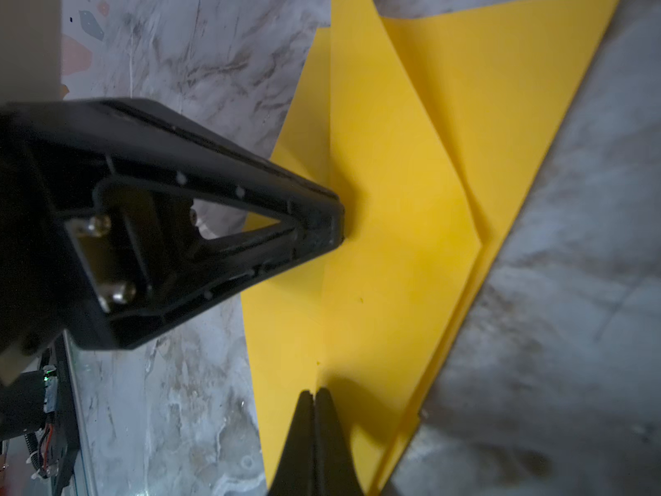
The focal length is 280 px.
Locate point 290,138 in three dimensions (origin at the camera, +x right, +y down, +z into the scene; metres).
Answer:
(-0.018, -0.045, 0.121)

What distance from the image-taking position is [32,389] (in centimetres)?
29.0

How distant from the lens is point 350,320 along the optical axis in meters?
0.092

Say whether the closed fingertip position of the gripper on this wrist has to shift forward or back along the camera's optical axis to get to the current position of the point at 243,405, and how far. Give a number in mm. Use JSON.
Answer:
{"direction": "forward", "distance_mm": 29}

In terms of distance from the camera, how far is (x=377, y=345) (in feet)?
0.280

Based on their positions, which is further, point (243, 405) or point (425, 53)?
point (243, 405)

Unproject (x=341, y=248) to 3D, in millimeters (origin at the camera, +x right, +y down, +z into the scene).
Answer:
(4, 0, 98)

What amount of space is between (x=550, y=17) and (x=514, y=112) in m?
0.021

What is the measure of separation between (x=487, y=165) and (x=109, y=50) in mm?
507

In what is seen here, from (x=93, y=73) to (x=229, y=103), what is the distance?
0.456 meters

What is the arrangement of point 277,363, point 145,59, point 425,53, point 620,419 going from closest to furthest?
point 620,419 → point 425,53 → point 277,363 → point 145,59

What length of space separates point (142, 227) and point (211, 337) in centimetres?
8.4

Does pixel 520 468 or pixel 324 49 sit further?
pixel 324 49

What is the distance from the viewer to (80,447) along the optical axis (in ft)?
0.850

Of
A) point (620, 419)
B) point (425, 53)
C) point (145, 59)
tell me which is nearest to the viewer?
point (620, 419)

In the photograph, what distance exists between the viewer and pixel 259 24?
146 millimetres

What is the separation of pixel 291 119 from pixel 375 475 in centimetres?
12.5

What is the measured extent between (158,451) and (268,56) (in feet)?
0.733

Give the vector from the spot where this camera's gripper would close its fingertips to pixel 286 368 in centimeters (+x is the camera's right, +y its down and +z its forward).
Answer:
(-1.1, -0.6, 1.4)

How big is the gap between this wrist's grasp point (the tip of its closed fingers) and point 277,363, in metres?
0.024

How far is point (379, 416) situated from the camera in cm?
8.3

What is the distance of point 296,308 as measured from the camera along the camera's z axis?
0.109 m

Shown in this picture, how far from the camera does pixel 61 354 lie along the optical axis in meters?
0.322

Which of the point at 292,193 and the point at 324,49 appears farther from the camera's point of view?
the point at 324,49

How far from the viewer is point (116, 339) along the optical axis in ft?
0.263

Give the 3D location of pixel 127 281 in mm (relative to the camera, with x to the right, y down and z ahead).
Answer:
(-61, 9, 80)

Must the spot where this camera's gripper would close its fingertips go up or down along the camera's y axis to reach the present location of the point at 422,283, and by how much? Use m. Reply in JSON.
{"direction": "up", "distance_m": 0.040}
